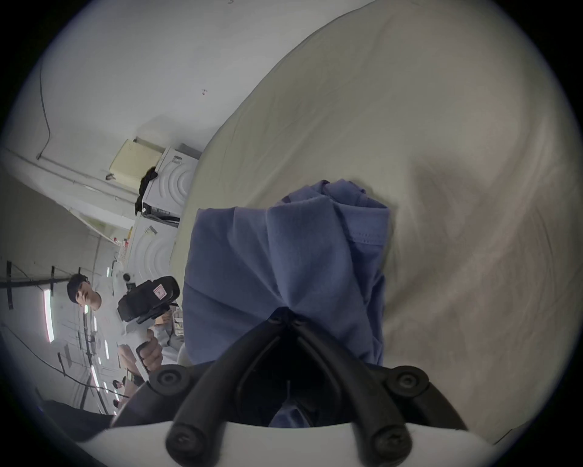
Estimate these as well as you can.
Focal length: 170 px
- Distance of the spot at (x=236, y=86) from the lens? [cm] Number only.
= 79.0
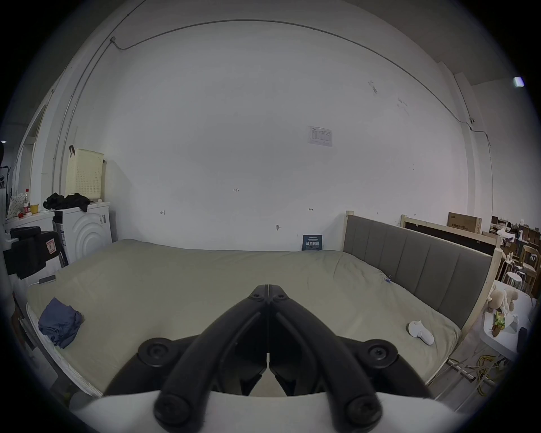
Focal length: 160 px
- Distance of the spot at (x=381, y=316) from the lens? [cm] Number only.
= 44.5
